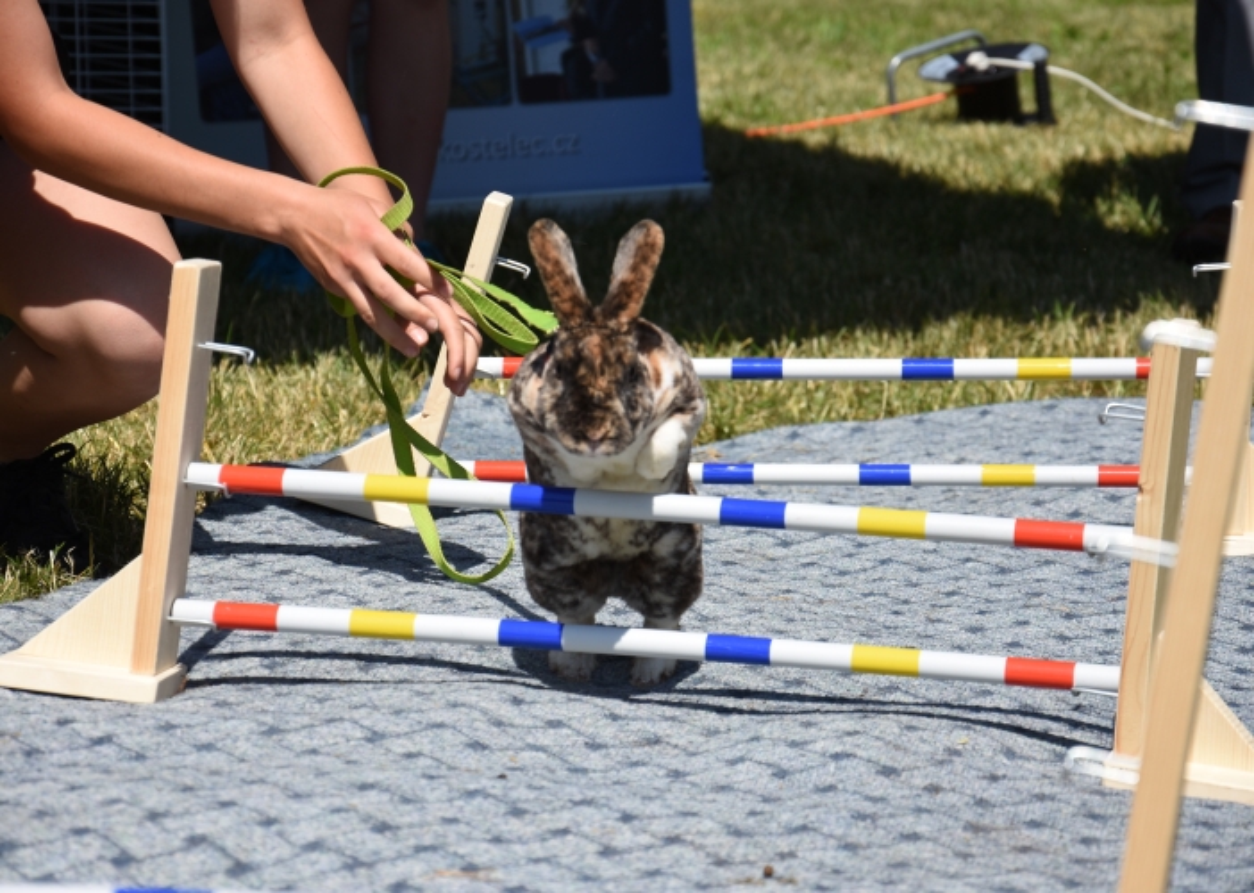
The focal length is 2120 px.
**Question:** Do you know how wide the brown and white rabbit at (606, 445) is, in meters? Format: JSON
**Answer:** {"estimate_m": 0.12}

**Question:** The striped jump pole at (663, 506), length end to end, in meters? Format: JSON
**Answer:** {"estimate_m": 0.67}

